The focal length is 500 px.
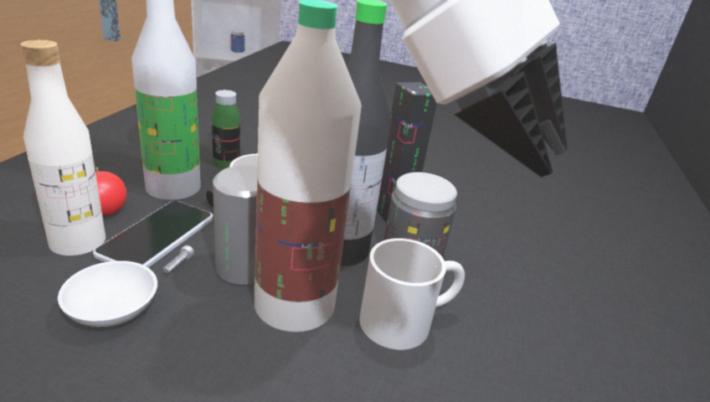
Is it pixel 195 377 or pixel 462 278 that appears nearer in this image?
pixel 195 377

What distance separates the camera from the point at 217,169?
0.786m

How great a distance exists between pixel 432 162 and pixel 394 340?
472 millimetres

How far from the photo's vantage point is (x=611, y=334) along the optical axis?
1.847 feet

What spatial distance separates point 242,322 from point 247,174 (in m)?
0.154

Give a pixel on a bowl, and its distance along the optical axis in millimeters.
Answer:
(108, 293), 518 millimeters

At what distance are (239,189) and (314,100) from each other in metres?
0.153

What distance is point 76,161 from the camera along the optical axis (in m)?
0.522

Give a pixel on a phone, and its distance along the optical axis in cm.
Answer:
[154,234], 60.7 cm

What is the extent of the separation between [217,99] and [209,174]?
0.116 metres

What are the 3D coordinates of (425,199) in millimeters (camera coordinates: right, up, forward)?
(80, 1, 564)

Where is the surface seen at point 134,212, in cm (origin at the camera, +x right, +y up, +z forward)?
(-29.2, -1.5, 65.7)

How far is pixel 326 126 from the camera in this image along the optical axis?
0.399 m

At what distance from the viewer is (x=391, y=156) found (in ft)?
2.210

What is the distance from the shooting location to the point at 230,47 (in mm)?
2523

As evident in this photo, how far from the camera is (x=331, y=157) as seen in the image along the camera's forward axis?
1.366 ft

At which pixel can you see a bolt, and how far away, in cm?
(183,255), 57.7 cm

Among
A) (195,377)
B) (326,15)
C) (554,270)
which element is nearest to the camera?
(326,15)

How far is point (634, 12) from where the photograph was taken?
1257mm

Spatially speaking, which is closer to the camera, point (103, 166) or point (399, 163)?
point (399, 163)

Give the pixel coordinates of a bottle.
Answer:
(304, 175)
